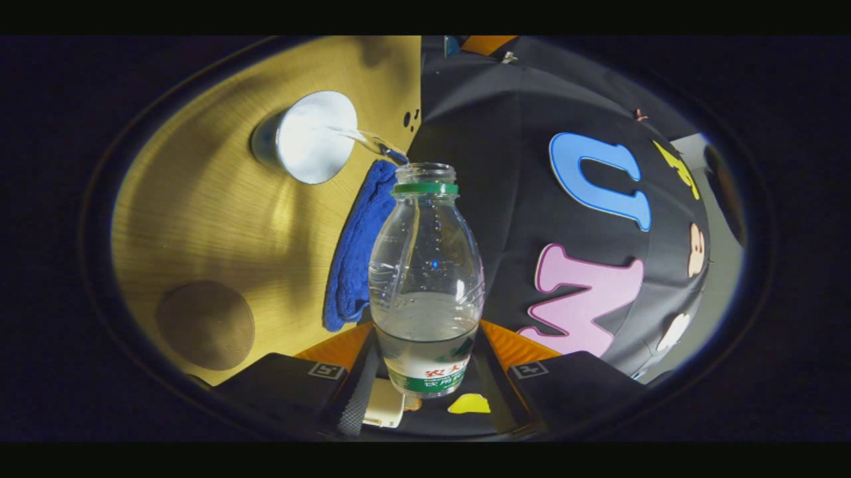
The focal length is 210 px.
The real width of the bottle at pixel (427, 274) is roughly six centimetres.
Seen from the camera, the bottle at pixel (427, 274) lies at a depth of ten centimetres.
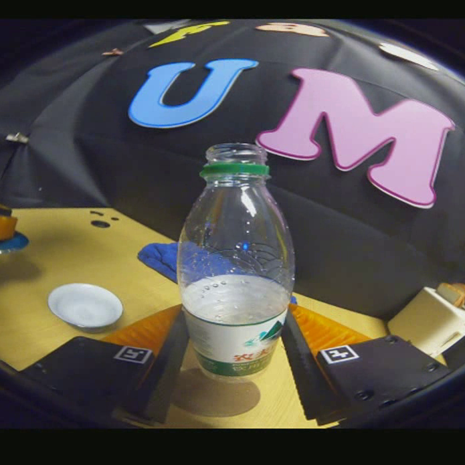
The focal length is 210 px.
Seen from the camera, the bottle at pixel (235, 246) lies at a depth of ten centimetres.
